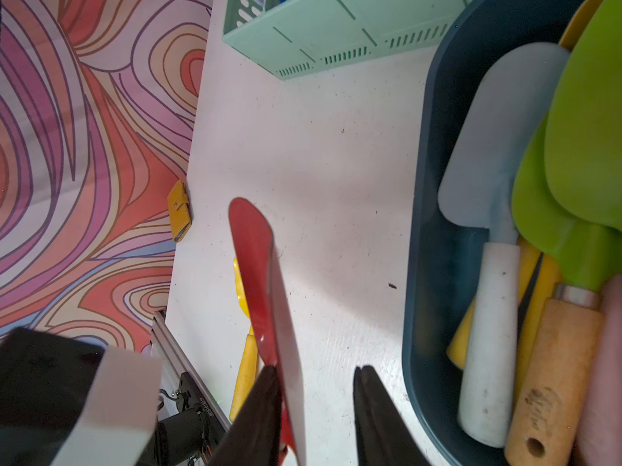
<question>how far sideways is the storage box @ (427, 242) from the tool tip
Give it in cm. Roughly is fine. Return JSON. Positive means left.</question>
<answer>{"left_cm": -6}</answer>
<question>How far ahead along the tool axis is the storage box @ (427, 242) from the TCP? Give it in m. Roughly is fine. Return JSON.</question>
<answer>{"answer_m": 0.08}</answer>
